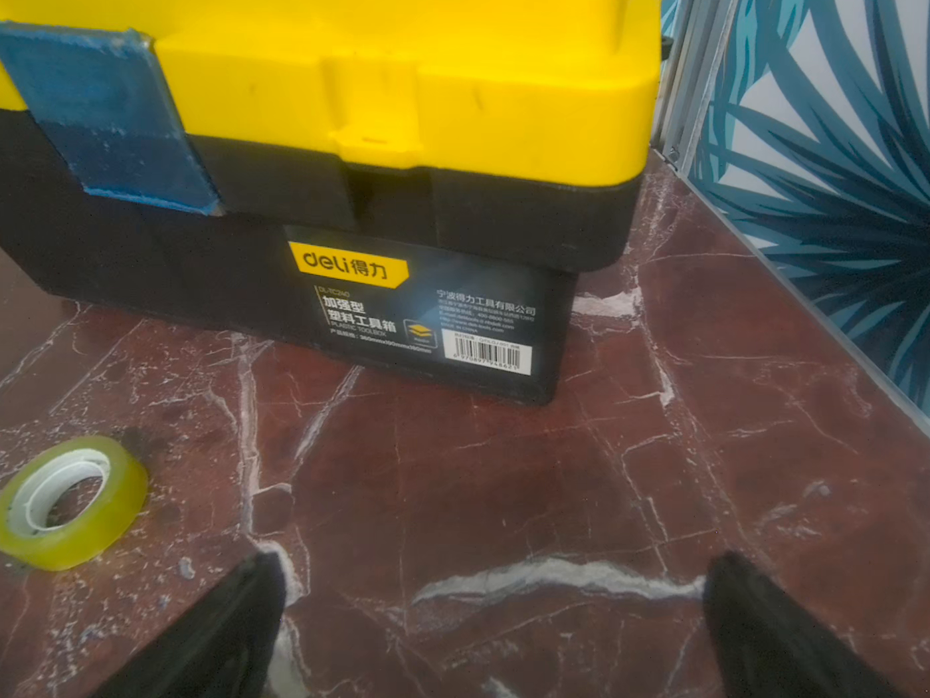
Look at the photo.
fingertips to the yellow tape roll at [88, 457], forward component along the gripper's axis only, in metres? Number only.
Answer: 0.091
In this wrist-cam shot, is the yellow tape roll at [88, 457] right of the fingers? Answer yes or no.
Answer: no
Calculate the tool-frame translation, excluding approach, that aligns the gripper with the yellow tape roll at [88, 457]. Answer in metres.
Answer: left by 0.185, down by 0.054
